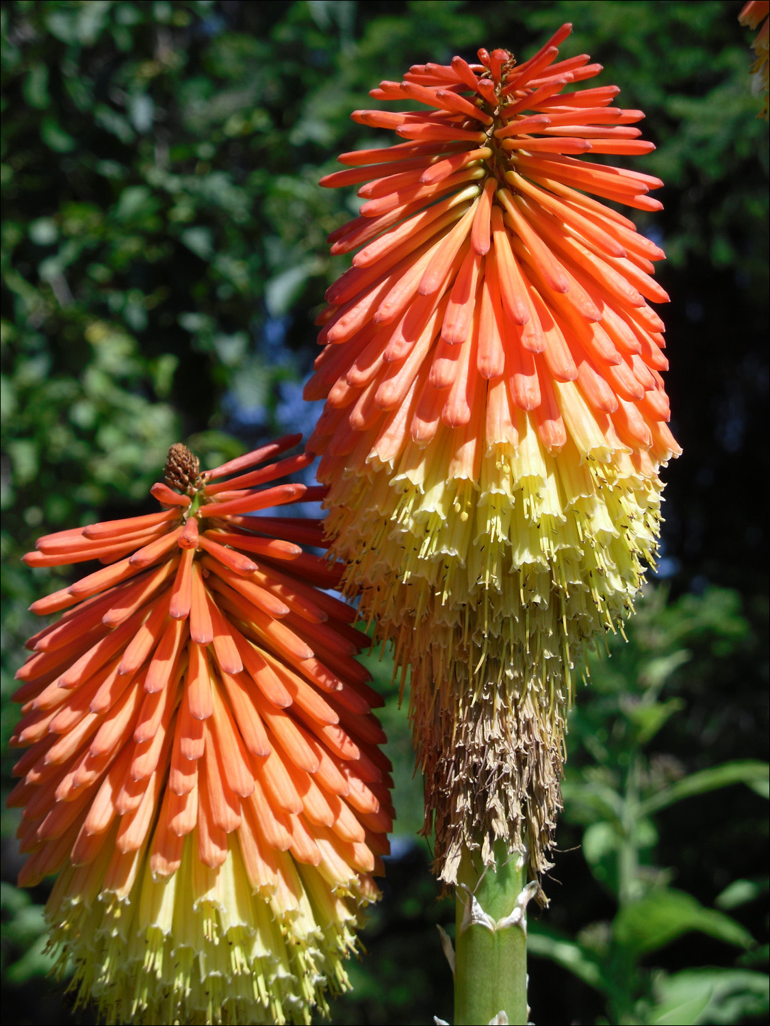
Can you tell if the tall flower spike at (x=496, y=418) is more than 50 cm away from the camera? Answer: no
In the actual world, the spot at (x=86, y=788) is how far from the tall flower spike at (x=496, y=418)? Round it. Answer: 12 cm
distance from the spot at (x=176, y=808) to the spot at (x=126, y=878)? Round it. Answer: 2 cm
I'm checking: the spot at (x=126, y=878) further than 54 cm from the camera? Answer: no
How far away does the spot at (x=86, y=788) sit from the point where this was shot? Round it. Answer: 29 cm
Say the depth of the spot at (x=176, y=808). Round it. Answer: 28 cm
